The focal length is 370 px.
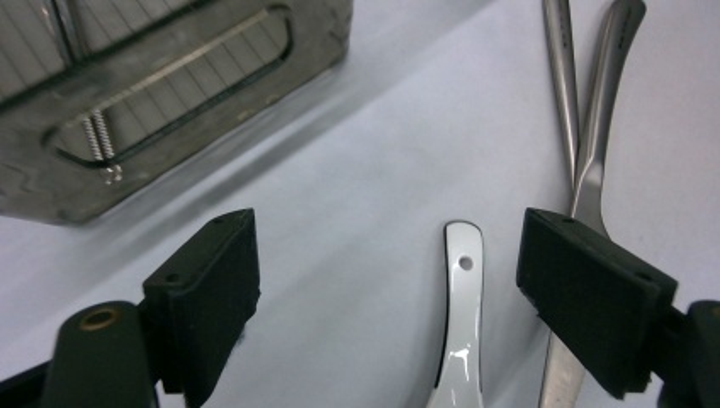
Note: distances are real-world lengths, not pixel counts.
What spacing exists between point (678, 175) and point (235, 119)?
215mm

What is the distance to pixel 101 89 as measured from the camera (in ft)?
0.32

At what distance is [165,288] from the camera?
6.2 centimetres

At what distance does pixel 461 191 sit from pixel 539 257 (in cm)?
8.5

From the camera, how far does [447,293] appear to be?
0.15m

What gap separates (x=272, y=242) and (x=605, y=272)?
0.12 m

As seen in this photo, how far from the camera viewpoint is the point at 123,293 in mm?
151

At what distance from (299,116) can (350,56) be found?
0.131 feet

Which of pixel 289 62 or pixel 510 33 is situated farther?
pixel 510 33

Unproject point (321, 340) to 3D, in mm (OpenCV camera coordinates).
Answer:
(-16, 57, 154)

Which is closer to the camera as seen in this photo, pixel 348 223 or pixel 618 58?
pixel 348 223

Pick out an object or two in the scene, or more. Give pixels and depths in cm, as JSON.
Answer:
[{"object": "knife", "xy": [593, 170], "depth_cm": 17.2}, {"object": "fork handle", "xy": [561, 68], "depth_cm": 18.5}, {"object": "spoon handle", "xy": [462, 313], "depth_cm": 15.3}]

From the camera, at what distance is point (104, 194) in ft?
0.47

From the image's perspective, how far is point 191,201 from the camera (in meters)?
0.16

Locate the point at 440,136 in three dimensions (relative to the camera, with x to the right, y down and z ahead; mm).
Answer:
(38, -32, 176)

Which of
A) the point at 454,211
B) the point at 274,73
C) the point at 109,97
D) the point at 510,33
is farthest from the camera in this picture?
the point at 510,33

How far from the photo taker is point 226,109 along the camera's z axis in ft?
0.48

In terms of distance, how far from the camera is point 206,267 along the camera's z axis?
0.226 feet
